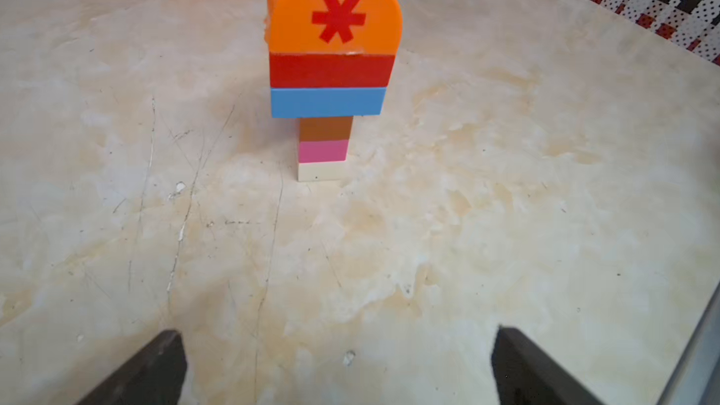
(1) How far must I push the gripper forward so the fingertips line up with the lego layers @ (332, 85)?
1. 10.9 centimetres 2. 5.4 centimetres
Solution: 1
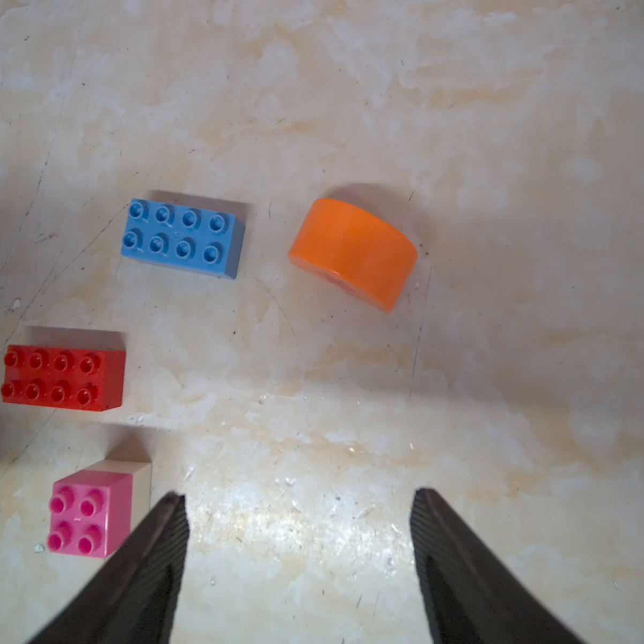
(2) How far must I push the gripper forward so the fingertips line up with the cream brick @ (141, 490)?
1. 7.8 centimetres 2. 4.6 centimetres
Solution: 1
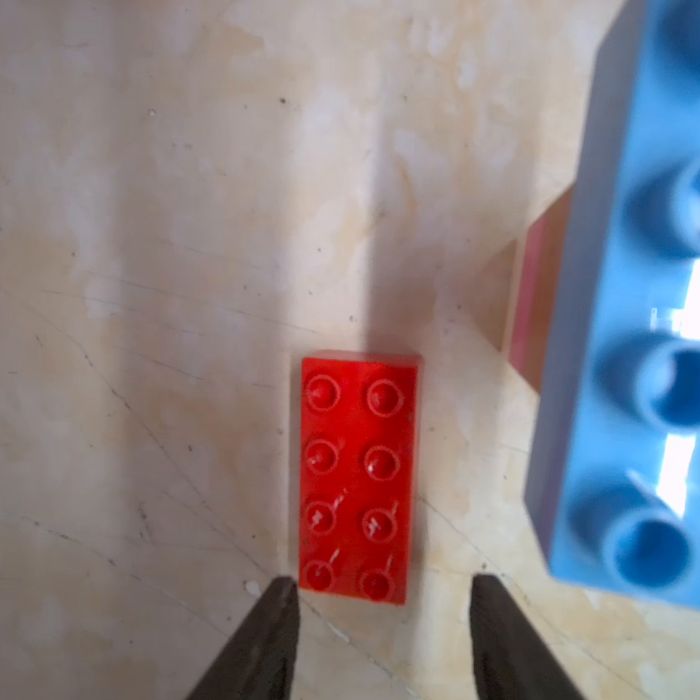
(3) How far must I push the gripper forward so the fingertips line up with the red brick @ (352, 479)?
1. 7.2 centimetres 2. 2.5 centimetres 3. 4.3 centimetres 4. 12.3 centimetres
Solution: 2
